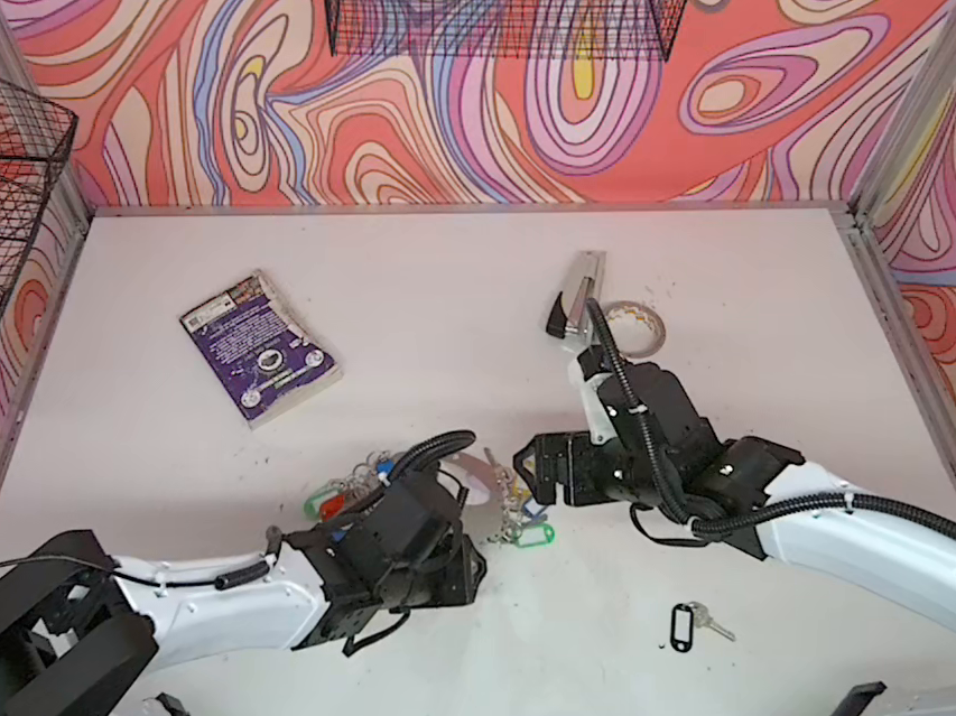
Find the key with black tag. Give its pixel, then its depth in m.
(685, 617), 0.856 m
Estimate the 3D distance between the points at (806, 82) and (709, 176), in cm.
19.4
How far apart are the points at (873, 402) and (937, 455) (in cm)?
9.1
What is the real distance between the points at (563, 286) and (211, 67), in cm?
56.0
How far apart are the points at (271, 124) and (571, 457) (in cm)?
67.4
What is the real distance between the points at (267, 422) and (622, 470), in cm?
46.3
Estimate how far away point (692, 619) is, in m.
0.85
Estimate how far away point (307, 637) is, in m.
0.62
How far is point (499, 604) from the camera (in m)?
0.87
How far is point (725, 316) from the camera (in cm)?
113.2
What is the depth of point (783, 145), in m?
1.22
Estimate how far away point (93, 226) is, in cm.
122.2
